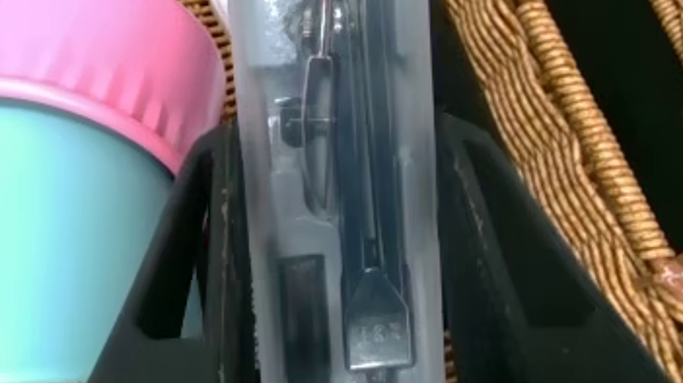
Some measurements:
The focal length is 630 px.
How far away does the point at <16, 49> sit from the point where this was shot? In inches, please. 5.8 inches
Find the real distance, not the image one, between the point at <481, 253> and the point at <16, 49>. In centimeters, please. 12.1 centimeters
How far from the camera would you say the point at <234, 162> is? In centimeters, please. 10.9 centimeters
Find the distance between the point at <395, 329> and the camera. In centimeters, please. 12.0 centimeters
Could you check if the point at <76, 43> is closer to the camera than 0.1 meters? nope
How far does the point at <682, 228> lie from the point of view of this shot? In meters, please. 0.264 meters
